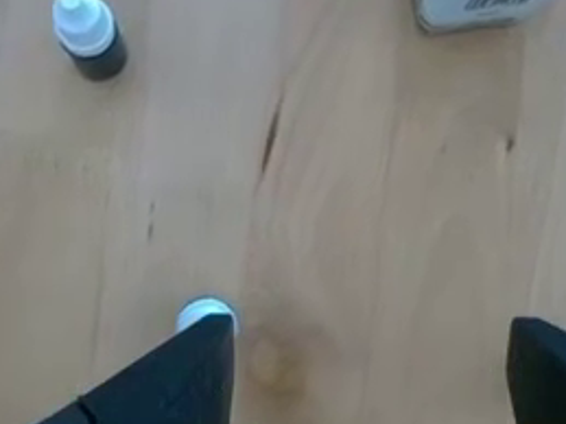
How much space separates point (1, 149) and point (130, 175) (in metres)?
0.045

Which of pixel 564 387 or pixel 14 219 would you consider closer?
pixel 564 387

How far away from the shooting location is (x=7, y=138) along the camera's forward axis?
0.807ft

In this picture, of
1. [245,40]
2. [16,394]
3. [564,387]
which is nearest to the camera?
[564,387]

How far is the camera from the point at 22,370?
237 mm

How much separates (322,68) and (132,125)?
7.1 centimetres

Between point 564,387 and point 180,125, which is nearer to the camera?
point 564,387

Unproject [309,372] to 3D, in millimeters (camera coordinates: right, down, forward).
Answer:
(9, 56, 245)

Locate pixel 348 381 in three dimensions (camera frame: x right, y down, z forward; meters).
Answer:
(0.023, 0.059, 0.245)

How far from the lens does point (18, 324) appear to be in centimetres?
23.9

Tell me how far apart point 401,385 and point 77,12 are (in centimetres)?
16.1

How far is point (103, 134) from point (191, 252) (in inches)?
2.02

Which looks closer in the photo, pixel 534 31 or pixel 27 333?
pixel 27 333

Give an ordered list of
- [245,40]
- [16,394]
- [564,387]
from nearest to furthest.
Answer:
[564,387] < [16,394] < [245,40]

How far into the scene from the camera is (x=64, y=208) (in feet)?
0.802

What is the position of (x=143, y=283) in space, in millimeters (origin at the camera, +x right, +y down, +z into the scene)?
(-48, 24, 244)

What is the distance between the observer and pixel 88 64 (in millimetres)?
235

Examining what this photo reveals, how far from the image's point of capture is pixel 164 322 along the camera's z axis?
0.797 ft

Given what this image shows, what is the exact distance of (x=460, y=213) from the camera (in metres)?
0.256

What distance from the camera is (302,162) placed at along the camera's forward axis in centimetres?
25.3

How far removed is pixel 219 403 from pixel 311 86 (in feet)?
0.589

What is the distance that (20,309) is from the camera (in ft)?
0.786

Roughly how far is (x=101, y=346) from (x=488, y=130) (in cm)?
15.8
